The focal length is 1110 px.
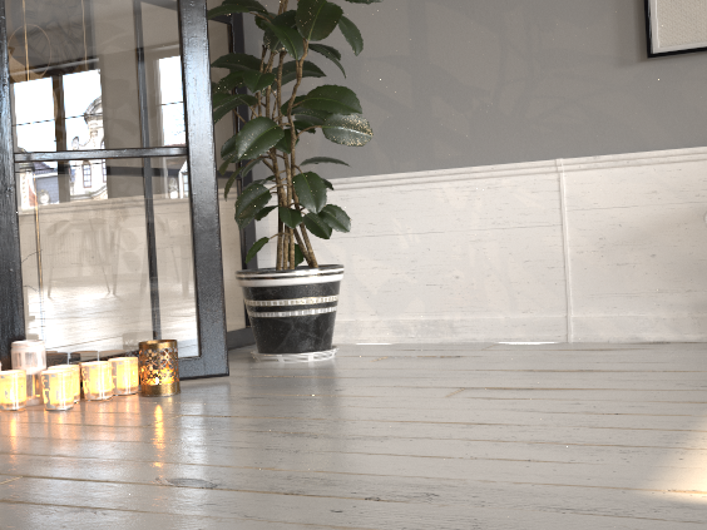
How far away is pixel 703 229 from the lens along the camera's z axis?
3.51m

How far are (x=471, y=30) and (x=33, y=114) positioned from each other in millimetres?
1564

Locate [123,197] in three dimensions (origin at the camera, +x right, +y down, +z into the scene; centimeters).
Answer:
(-64, -19, 306)

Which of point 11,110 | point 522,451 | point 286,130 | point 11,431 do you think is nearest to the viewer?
point 522,451

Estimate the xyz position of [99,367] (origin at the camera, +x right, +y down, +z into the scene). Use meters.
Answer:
(-0.66, 0.27, 2.84)

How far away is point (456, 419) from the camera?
2.33 m

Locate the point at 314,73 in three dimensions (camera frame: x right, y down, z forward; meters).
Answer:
(-0.14, -0.66, 3.78)

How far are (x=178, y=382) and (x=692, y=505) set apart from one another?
1645 mm

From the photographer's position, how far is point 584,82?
3643mm

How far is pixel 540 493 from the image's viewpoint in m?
1.67

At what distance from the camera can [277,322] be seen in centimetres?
349

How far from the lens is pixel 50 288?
3.00 metres

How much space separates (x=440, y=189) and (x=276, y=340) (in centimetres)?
82

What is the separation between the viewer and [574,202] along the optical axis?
3.68m

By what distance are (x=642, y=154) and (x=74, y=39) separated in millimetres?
1784

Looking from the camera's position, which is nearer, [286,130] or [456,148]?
[286,130]

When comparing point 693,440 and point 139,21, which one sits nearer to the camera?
point 693,440

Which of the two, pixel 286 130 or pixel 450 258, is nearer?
pixel 286 130

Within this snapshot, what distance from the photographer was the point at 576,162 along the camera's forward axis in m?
3.64

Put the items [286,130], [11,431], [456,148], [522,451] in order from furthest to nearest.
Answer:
[456,148]
[286,130]
[11,431]
[522,451]

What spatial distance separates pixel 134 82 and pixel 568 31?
57.4 inches

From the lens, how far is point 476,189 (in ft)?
12.5

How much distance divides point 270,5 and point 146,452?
7.86 feet
